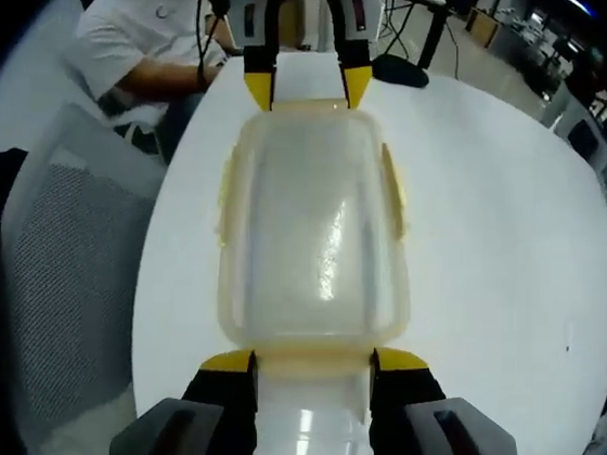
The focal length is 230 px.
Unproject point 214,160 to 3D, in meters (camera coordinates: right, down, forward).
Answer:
(-0.100, -0.075, 0.235)

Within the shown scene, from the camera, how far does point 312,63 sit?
1.005 ft

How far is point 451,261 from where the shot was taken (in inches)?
7.36

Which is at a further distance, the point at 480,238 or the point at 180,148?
the point at 180,148

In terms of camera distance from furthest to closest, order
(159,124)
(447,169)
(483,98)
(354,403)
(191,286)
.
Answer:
1. (159,124)
2. (483,98)
3. (447,169)
4. (191,286)
5. (354,403)

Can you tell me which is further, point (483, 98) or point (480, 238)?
point (483, 98)

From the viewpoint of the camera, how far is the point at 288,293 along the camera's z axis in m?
0.161

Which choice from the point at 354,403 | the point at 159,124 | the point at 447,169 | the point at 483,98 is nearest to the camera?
the point at 354,403

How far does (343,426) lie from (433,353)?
0.103 metres

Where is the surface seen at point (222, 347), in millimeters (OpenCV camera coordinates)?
(-70, 101, 168)

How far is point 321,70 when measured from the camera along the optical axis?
296mm

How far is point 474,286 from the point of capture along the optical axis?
0.177 metres

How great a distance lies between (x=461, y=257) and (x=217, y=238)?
9.34 inches

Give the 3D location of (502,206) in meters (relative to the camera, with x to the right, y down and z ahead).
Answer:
(0.249, -0.031, 0.207)

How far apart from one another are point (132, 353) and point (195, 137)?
26.3cm

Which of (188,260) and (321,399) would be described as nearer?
(321,399)

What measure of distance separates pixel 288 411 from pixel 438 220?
0.227m

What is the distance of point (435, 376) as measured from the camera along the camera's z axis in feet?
0.491

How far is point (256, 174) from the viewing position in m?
0.199

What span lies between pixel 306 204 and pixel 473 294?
0.185 m

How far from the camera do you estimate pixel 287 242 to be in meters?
0.174

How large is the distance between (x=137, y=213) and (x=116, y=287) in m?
0.088

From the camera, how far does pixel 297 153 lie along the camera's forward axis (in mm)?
206
